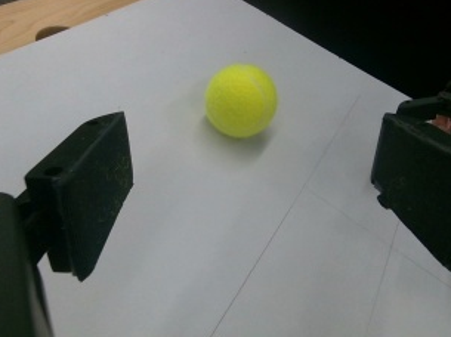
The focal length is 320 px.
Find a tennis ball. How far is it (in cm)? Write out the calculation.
Location: (241, 96)
Endpoints: (241, 64), (241, 136)
Size in the image = 136 − 64 = 72 px
Real size ≈ 6.3 cm
Depth = focal length × real size ÷ size in the image = 320 × 6.3 ÷ 72 = 28.0 cm
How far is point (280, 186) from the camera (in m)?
0.29
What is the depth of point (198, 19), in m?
0.43
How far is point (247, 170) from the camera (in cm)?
29.5
